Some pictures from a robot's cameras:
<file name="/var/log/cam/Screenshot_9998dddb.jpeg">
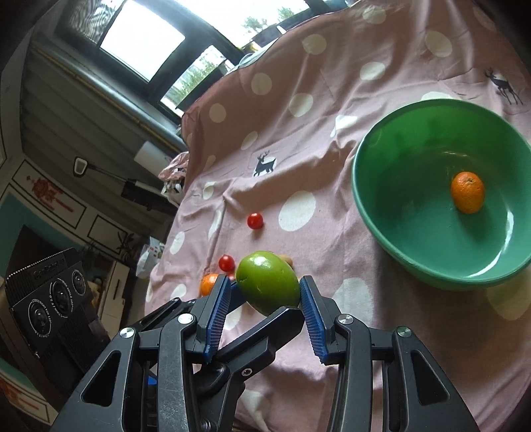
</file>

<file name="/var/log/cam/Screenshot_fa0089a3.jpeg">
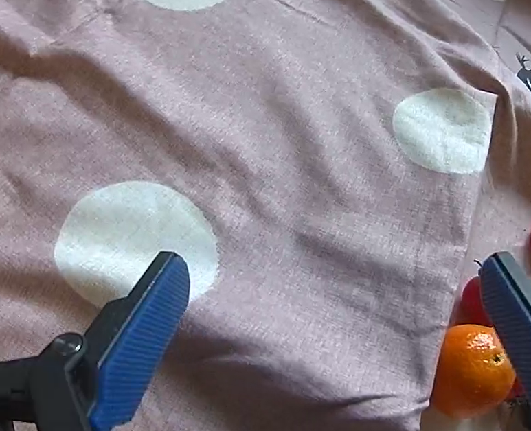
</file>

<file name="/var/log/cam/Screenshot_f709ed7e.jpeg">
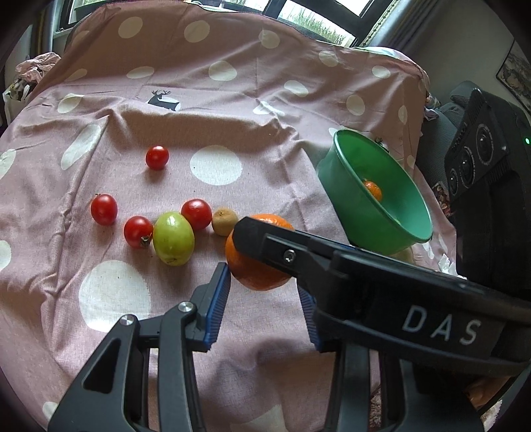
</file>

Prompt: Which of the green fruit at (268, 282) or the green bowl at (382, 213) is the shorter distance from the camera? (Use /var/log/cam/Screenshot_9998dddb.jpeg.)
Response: green fruit

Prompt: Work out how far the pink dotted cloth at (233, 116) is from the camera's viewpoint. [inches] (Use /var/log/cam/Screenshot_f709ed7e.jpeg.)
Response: 10.0

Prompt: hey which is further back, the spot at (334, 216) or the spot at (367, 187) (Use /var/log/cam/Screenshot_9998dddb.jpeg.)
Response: spot at (334, 216)

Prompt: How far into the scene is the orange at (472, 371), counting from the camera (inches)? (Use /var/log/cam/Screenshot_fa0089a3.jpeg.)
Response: 5.9

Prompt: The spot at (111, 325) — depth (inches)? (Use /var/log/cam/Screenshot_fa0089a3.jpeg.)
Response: 3.5

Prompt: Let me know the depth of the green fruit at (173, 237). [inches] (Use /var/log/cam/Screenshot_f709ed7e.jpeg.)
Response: 5.5

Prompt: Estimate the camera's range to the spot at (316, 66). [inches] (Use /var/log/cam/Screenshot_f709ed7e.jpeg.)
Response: 18.0

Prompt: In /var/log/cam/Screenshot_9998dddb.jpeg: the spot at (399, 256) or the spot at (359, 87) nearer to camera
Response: spot at (399, 256)

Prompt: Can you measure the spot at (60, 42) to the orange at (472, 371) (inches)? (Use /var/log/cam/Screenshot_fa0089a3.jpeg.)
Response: 9.5

